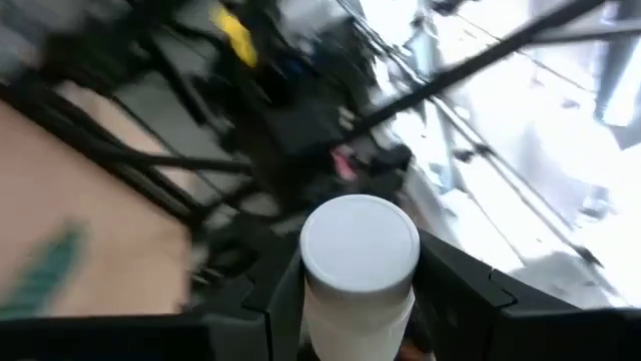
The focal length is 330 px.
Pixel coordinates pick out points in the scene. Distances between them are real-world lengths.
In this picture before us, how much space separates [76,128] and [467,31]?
11.922 ft

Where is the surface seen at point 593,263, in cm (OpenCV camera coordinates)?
(196.5, 57.5, 233.1)

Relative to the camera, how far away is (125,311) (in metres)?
0.463

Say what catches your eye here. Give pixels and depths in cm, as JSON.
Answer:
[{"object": "round white cap", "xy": [360, 271], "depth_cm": 8.8}]

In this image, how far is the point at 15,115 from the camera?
45.1cm

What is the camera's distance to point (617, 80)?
1.791 m

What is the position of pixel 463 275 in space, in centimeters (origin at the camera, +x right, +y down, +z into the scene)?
(3.1, 2.0, 7.1)

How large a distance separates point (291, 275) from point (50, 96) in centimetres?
58.7

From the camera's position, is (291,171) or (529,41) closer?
(291,171)

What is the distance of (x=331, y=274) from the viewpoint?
0.289 ft

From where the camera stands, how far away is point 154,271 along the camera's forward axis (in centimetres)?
55.5

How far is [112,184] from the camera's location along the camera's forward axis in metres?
0.560

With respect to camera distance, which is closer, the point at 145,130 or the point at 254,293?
the point at 254,293

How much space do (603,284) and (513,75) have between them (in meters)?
1.925

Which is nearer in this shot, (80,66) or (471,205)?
(80,66)

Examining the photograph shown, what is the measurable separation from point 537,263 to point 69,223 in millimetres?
2954

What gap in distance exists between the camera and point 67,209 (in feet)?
1.492

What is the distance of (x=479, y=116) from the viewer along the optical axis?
362.8 centimetres
